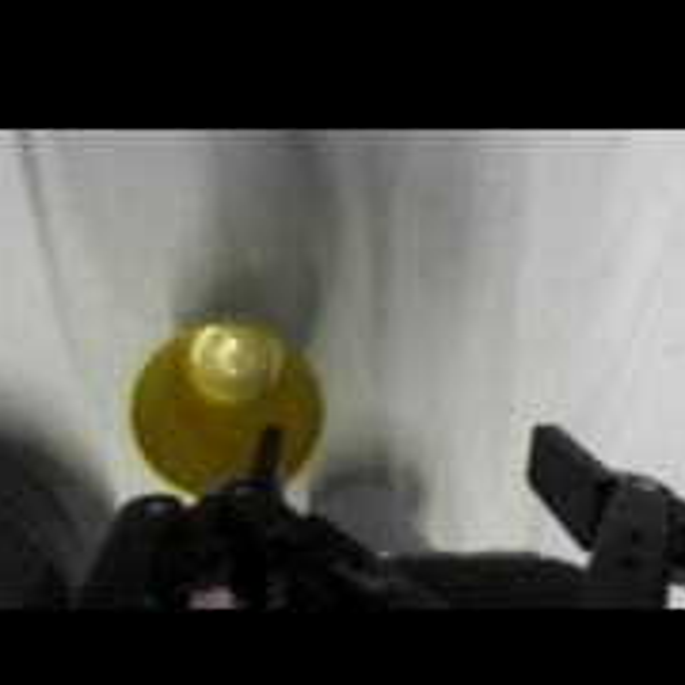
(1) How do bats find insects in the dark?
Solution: Many bats use echolocation, making high-pitched calls and listening for the echoes.
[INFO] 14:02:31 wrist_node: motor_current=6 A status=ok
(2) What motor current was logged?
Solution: The logged motor current was 6 A.
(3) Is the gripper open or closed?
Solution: Open
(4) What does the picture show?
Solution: A black robotic gripper reaches over a yellow cup and other partly visible objects on a pale, wrinkled cloth.
(5) I need the actual distance from point (534, 378) to point (618, 203), not the on-screen one. Answer in a sentence.
Solution: A straight line from point (534, 378) to point (618, 203) would be 10.7 cm long.
(6) I'm wondering how far point (100, 447) is from the yellow cup located at (226, 405). Answer in a sentence.
Solution: The real-world distance between the yellow cup located at (226, 405) and point (100, 447) is approximately 7.7 cm.
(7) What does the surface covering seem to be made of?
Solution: Fabric
(8) From the camera, how far is the yellow cup located at (226, 405)? Answer in a sentence.
Solution: From the viewpoint of this photo, the yellow cup located at (226, 405) is 25.4 cm away.
